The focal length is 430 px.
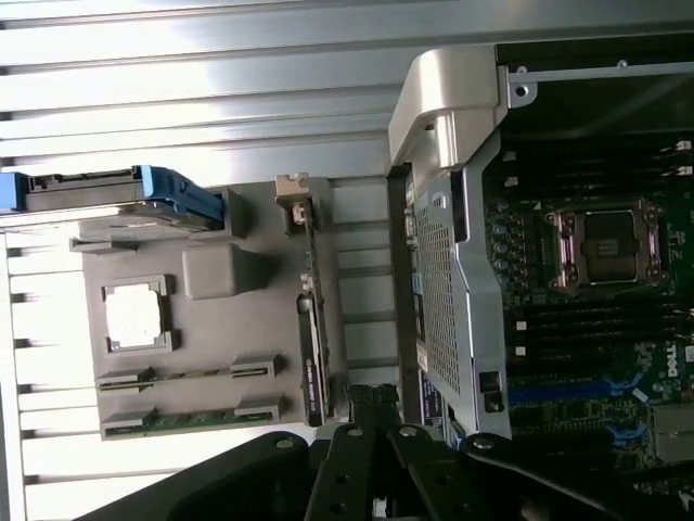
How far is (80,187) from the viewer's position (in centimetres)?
21.7

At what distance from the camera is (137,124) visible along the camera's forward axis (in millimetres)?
373

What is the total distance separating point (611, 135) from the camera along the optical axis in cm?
34.9

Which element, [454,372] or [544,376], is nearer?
[454,372]

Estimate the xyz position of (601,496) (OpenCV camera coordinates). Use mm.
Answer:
(47, 43, 78)

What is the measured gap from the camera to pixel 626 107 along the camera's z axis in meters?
0.292

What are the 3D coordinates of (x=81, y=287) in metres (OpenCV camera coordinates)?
(-0.231, 0.019, 0.370)

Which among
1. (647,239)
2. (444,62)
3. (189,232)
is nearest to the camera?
(444,62)

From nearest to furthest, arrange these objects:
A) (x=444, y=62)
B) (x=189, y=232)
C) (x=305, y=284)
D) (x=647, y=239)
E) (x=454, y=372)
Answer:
(x=444, y=62)
(x=454, y=372)
(x=305, y=284)
(x=189, y=232)
(x=647, y=239)

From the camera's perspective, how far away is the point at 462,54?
20.5cm

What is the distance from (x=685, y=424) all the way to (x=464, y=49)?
1.168 ft

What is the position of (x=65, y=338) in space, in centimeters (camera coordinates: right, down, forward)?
(-24.6, 6.3, 37.1)

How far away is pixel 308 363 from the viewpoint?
11.51 inches

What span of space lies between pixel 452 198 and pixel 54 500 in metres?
0.421

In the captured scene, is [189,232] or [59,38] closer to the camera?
[189,232]

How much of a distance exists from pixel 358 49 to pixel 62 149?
27.5 centimetres

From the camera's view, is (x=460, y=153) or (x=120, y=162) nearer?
(x=460, y=153)

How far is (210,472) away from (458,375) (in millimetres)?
172

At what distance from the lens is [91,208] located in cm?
22.0

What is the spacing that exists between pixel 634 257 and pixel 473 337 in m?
0.236

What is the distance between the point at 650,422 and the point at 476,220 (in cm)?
27.9

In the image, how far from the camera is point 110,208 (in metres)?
0.222

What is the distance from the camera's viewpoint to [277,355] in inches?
14.26
